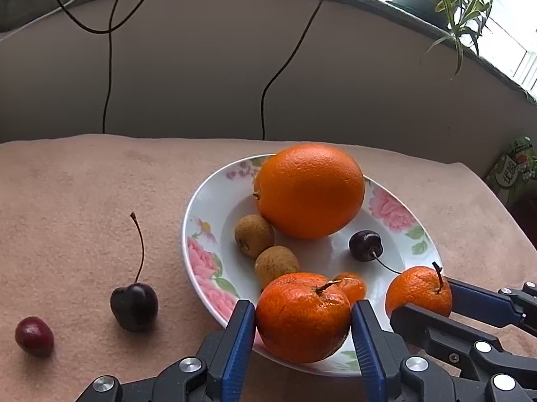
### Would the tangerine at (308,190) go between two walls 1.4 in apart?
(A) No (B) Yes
(A)

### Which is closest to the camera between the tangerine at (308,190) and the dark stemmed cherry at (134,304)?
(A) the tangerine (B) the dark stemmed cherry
(B)

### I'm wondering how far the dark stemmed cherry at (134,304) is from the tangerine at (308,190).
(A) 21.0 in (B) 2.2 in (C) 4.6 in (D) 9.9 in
(C)

